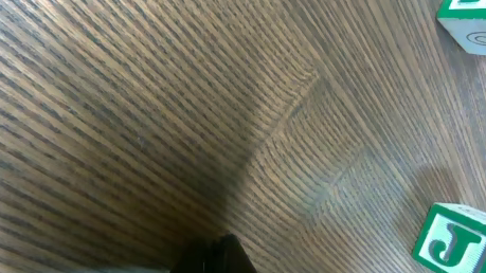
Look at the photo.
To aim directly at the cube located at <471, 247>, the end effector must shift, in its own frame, down.
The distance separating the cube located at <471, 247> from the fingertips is 120mm.
